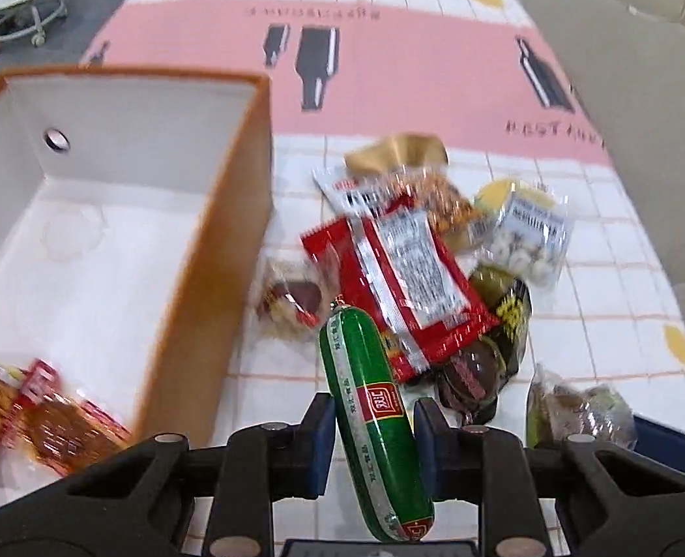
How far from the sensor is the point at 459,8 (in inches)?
23.33

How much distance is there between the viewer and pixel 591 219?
15.04 inches

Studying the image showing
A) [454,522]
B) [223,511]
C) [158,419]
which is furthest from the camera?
[454,522]

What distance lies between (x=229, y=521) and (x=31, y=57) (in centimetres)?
162.9

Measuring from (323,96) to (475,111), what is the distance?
151mm

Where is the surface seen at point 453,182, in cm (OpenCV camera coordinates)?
(9.1, -8.0, 39.3)

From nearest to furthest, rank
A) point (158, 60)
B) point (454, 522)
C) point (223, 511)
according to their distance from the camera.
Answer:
point (223, 511)
point (454, 522)
point (158, 60)

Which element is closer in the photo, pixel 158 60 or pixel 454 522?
pixel 454 522

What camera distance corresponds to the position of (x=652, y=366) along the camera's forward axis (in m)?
0.31

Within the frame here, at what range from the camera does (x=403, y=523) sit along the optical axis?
0.13 m

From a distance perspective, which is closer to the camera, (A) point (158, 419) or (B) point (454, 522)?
(A) point (158, 419)

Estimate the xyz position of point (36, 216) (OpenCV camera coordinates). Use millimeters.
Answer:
(-249, -52, 338)

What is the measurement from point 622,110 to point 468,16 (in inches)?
9.55

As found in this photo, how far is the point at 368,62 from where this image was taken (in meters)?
0.48

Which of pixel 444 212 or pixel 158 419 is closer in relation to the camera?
pixel 158 419

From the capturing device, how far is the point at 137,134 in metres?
0.31

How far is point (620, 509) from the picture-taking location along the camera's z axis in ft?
0.20

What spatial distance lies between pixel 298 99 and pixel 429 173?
15.9 cm

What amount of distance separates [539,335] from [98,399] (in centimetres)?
29.4

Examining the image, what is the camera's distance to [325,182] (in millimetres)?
371

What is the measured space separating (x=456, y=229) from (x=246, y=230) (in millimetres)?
146

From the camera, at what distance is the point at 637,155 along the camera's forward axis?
0.46 m

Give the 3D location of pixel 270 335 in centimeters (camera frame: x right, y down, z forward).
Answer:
(-4.5, 3.6, 30.4)
